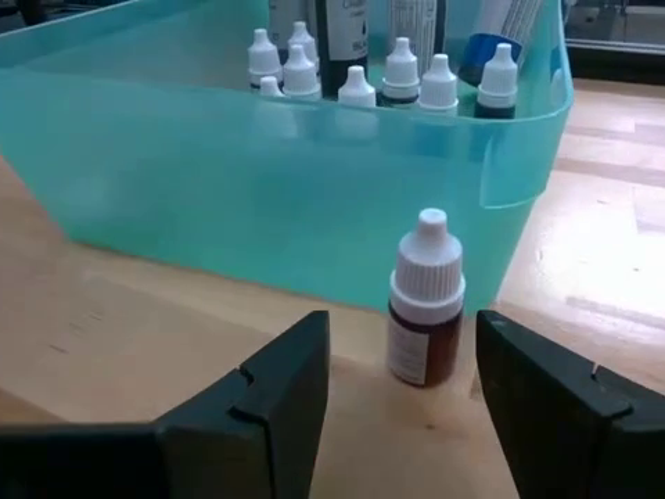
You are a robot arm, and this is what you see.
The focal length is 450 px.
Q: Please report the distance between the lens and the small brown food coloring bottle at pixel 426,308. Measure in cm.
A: approx. 10.1 cm
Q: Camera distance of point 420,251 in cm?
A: approx. 9.9 cm
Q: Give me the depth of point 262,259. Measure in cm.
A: approx. 15.3 cm
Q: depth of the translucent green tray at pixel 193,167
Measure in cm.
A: approx. 13.6 cm
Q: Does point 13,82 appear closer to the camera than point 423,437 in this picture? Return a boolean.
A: false
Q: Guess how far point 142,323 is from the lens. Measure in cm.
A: approx. 15.0 cm
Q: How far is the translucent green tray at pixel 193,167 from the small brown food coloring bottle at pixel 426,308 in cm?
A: approx. 8.1 cm
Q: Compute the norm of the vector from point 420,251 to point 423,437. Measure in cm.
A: approx. 4.8 cm
